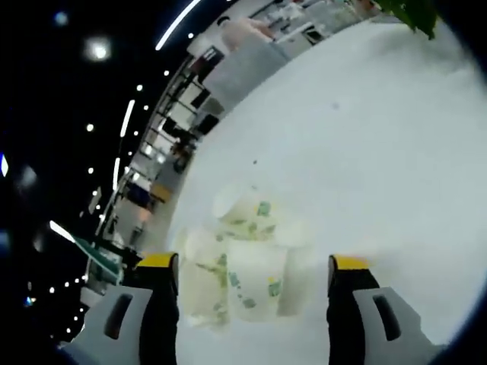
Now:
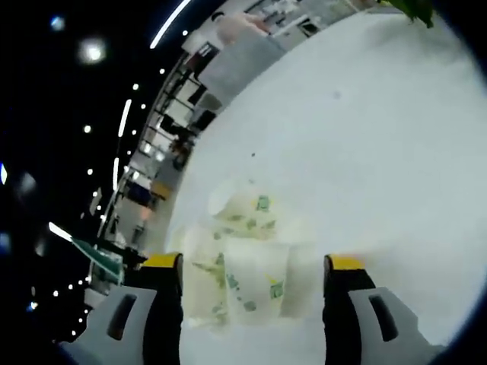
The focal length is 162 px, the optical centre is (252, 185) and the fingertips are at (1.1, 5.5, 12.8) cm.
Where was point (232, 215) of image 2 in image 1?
[235, 219]
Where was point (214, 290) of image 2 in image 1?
[216, 289]
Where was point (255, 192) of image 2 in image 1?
[257, 197]
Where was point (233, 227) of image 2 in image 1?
[234, 231]
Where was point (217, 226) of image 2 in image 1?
[220, 229]
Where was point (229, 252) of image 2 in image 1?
[232, 253]
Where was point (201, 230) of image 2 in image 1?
[205, 232]
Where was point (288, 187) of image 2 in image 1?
[288, 193]
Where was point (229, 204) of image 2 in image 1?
[233, 208]
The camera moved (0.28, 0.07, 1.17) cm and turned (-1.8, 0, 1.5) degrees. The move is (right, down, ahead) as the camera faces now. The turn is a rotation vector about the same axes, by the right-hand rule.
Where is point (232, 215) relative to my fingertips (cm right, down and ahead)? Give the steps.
Match in image 1: (235, 219)
Lens distortion: small
With the camera's turn undone = (235, 219) rotated by (1.8, 0, -1.5) degrees = (236, 214)
Shift in x = 236 - 232 = 4 px, too small to triangulate
Estimated depth: about 15.9 cm
Right of the camera = (x - centre x) * depth / focal length = (232 - 252) * 15.9 / 162 = -2.0 cm
Down from the camera = (y - centre y) * depth / focal length = (215 - 185) * 15.9 / 162 = 2.9 cm
Offset = (right, down, depth) - fingertips = (-2.0, 2.9, 15.9) - (1.1, 5.5, 12.8) = (-3.1, -2.6, 3.1) cm
Between the fingers? no
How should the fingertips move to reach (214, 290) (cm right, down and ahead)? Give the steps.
Match in image 1: (216, 289)
Lens distortion: too large to triangulate
Estimated depth: about 14.4 cm
Right of the camera: about -4.1 cm
Down from the camera: about 11.3 cm
Offset = (right, down, depth) - fingertips = (-4.1, 11.3, 14.4) - (1.1, 5.5, 12.8) = (-5.2, 5.8, 1.6) cm
Between the fingers? no
